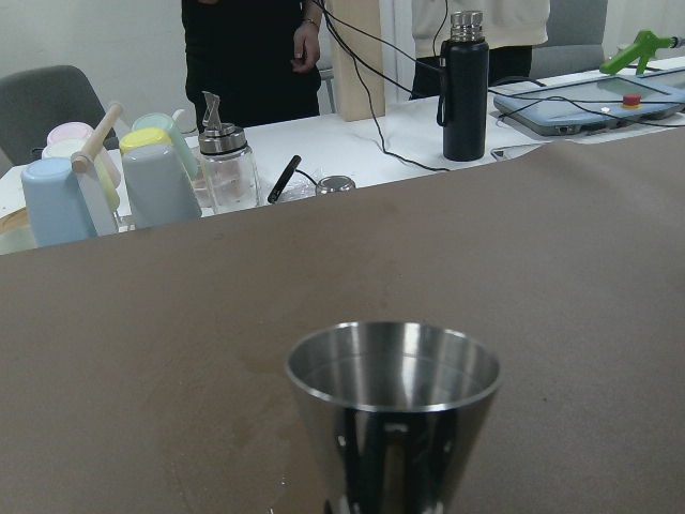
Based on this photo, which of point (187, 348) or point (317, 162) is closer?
point (187, 348)

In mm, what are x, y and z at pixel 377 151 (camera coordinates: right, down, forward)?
(64, -201, 925)

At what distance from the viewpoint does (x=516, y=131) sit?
0.94m

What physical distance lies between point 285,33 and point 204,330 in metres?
1.19

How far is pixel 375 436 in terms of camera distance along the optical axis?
0.16 meters

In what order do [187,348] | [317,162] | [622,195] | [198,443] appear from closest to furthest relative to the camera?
[198,443] → [187,348] → [622,195] → [317,162]

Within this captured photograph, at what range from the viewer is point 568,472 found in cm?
23.1

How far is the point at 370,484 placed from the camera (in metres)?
0.17

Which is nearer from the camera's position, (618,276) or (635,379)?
(635,379)

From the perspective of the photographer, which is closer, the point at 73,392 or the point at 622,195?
the point at 73,392

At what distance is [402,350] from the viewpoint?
0.724ft

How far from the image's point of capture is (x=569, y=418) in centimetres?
25.7

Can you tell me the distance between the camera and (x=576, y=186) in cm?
48.2

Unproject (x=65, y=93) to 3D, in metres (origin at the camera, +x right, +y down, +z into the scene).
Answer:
(-0.817, -0.490, 1.463)

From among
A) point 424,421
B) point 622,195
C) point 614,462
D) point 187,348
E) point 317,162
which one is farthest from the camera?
point 317,162

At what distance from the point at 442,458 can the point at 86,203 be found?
477 mm

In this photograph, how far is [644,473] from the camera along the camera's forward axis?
0.23 m

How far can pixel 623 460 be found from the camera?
0.765ft

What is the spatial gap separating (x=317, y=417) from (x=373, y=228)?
294 mm

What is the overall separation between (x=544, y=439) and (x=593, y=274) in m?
0.16

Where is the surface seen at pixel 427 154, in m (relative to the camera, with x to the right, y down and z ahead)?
(0.150, -0.187, 0.883)

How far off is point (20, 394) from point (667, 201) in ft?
1.72

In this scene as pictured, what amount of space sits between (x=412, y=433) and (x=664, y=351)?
0.21 m
